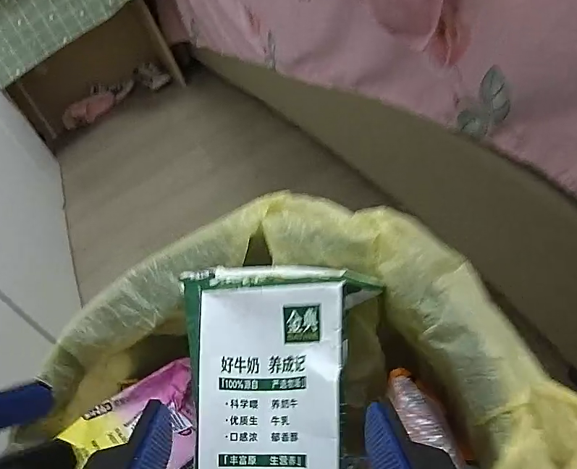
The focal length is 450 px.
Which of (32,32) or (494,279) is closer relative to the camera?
(494,279)

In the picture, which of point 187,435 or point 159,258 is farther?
point 159,258

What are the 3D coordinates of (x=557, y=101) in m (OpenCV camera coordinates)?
(0.257, -0.136, 0.363)

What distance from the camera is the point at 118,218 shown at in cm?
117.5

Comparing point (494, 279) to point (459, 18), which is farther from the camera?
point (494, 279)

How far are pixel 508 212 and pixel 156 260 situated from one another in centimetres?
47.3

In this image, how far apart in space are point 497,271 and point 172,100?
4.346 ft

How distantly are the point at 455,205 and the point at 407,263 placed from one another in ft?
1.72

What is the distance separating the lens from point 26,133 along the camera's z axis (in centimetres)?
132.1

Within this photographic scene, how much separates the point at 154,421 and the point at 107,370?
0.12m

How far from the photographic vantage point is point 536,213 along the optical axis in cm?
47.4

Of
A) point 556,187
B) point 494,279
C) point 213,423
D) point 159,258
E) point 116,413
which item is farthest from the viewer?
point 494,279

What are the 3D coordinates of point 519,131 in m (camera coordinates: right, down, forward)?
(0.249, -0.119, 0.433)

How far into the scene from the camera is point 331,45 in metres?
0.70

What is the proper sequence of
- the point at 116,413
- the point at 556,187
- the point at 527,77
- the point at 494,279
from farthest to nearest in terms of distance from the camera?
the point at 494,279 → the point at 556,187 → the point at 527,77 → the point at 116,413

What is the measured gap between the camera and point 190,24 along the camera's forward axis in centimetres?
137.0

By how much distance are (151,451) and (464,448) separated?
0.372ft

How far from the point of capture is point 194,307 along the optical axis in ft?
0.56

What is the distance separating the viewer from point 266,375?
15.5 cm

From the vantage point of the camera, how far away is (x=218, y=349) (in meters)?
0.16

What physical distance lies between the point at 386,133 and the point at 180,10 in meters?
1.02

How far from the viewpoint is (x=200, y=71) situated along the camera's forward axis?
1.68 metres

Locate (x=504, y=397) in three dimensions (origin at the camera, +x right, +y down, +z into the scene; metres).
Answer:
(0.072, 0.051, 0.127)
